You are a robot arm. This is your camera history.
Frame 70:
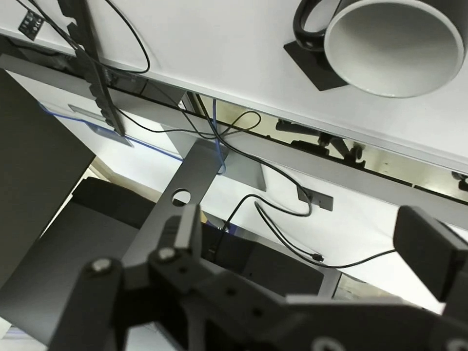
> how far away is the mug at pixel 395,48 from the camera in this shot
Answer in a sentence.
The mug at pixel 395,48 is at a depth of 0.234 metres.
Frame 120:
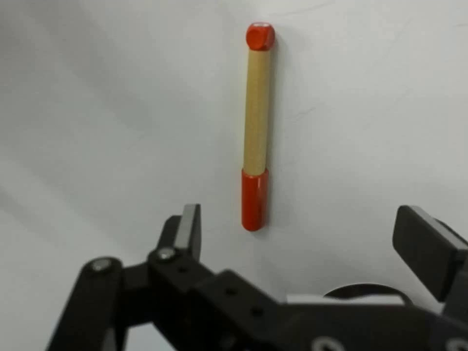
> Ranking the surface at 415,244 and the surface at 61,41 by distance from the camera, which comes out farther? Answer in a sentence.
Measured from the camera, the farther of the surface at 415,244 and the surface at 61,41 is the surface at 61,41.
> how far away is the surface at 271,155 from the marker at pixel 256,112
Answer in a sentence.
The marker at pixel 256,112 and the surface at 271,155 are 0.035 metres apart.
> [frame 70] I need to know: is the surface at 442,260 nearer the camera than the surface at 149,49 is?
Yes
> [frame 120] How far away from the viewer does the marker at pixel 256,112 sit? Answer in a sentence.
In camera coordinates, the marker at pixel 256,112 has a depth of 0.194 metres.
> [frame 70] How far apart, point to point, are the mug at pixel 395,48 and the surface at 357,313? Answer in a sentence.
The actual distance between the mug at pixel 395,48 and the surface at 357,313 is close to 0.198 metres.
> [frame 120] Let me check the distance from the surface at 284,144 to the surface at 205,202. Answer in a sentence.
A straight line from the surface at 284,144 to the surface at 205,202 would be 0.069 metres long.
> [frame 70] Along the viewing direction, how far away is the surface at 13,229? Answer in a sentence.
The camera is separated from the surface at 13,229 by 1.250 metres.
